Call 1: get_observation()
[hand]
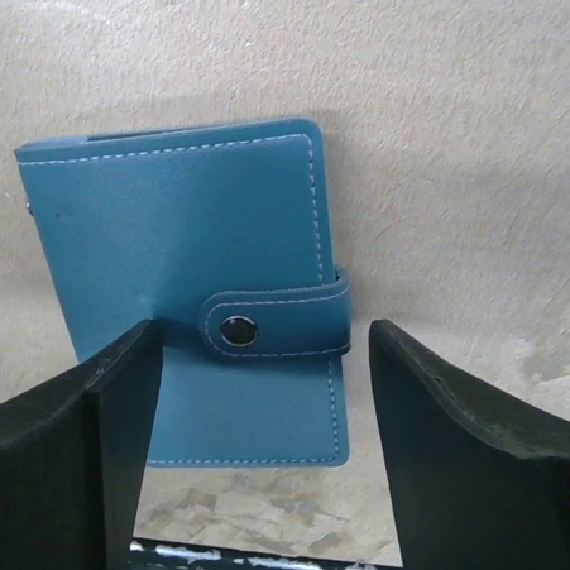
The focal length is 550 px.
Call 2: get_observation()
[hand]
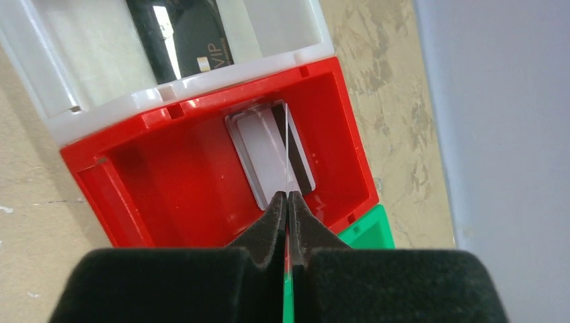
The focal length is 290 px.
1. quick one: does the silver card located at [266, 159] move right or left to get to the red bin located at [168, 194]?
Left.
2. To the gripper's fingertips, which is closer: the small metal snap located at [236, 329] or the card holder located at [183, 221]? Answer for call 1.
The small metal snap.
